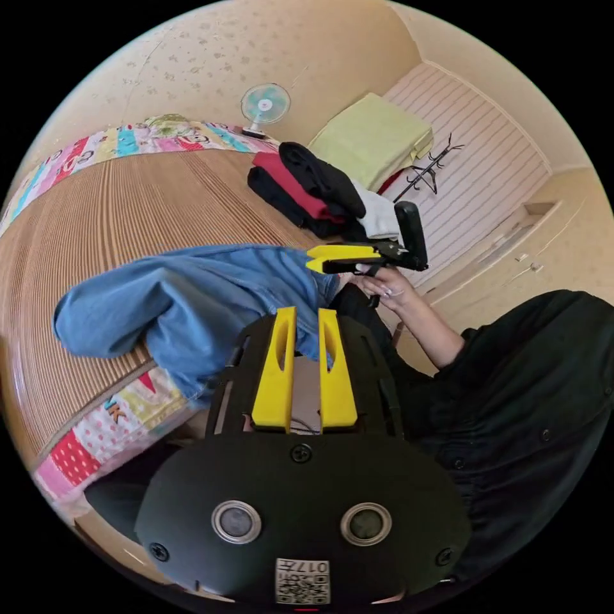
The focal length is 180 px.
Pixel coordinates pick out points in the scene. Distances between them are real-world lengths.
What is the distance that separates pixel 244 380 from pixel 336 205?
1.859ft

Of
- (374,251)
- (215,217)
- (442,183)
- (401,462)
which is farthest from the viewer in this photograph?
(442,183)

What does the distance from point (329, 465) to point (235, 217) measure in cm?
53.6

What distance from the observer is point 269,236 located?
1.496 ft

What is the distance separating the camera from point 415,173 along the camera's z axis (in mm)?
1512

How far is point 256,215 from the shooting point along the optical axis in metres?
0.476

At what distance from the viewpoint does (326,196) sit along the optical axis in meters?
0.469

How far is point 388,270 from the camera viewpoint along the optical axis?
0.944 feet

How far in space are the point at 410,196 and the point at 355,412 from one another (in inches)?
102.87

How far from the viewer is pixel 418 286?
2.446 m

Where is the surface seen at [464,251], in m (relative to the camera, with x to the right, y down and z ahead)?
(2.052, -0.828, 1.778)

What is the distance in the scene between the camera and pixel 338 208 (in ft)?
1.638

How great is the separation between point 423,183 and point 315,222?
2.140m

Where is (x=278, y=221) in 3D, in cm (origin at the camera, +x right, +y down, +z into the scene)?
(-9.6, -28.9, 51.7)

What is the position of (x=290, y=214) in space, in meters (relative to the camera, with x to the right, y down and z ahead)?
(-0.062, -0.337, 0.556)

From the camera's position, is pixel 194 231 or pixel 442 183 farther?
pixel 442 183

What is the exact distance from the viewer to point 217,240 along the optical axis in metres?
0.361

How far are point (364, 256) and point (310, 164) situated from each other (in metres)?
0.462

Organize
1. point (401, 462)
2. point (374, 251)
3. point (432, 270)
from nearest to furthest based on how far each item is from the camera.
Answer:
point (401, 462) < point (374, 251) < point (432, 270)

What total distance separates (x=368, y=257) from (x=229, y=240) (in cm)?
31.2

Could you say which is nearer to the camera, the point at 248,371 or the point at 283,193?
the point at 248,371

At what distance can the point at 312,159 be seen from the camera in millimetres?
463

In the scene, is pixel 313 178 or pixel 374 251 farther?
pixel 313 178
